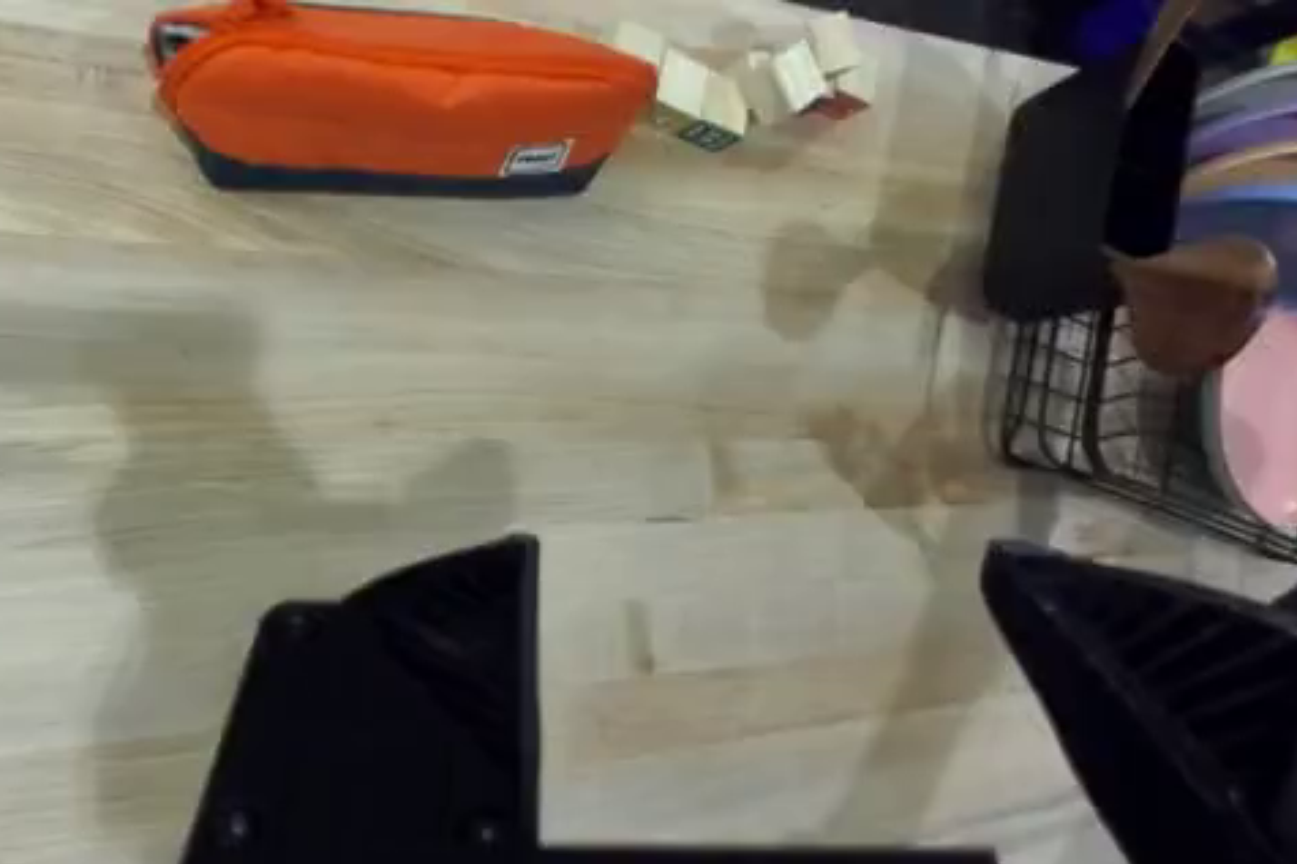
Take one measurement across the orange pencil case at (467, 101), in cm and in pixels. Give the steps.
Physical span ≈ 22.7 cm
Edge pixels: (157, 91), (650, 108)
Apparent span = √((650 - 157)² + (108 - 91)²) = 493 px
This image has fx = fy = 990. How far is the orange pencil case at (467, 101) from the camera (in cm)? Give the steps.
Distance from the camera = focal length × physical span / apparent span = 990 × 22.7 / 493 = 45.6 cm
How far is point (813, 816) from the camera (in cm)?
63.5
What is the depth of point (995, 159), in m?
0.70
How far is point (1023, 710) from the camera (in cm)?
71.3
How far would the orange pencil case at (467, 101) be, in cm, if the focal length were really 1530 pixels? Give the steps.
Distance from the camera = focal length × physical span / apparent span = 1530 × 22.7 / 493 = 70.4 cm
